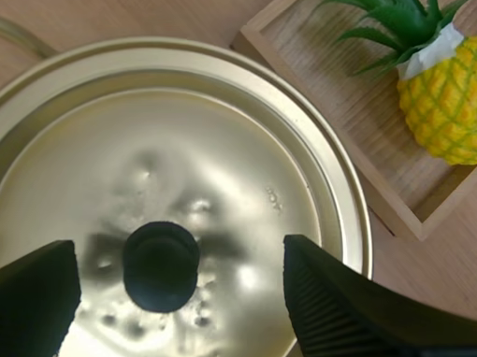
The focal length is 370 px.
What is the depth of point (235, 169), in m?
0.145
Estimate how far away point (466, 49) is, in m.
0.176
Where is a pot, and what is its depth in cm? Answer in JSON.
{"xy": [120, 135], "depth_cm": 13.8}
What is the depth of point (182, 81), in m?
0.142
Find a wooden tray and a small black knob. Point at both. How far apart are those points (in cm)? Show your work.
Wooden tray: at (413, 189), depth ≈ 22.9 cm
Small black knob: at (162, 254), depth ≈ 11.4 cm
Difference in the image plane ≈ 14.0 cm
Depth difference = 22.9 - 11.4 = 11.5 cm
Straight-line distance = sqrt(difference in the image plane^2 + depth difference^2) = sqrt(14.0^2 + 11.5^2) = 18.1 cm
